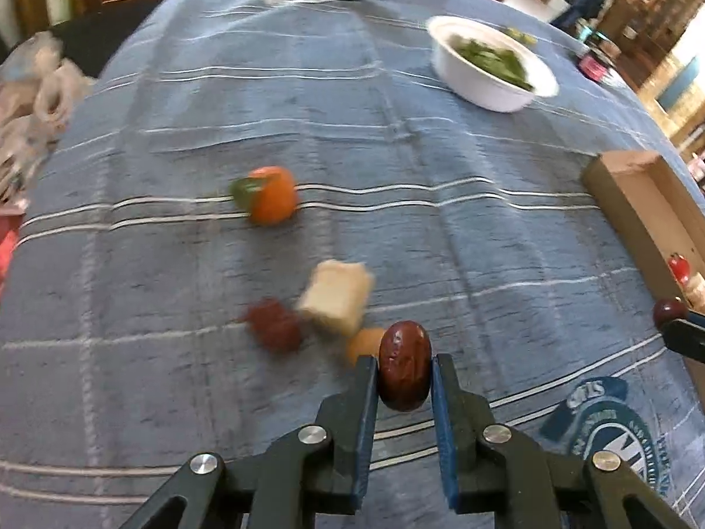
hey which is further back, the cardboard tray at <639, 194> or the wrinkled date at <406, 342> The cardboard tray.
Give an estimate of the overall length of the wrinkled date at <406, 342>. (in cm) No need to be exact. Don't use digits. Three centimetres.
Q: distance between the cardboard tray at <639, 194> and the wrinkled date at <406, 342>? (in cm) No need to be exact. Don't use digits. Forty-two centimetres.
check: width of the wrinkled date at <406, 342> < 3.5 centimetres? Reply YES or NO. YES.
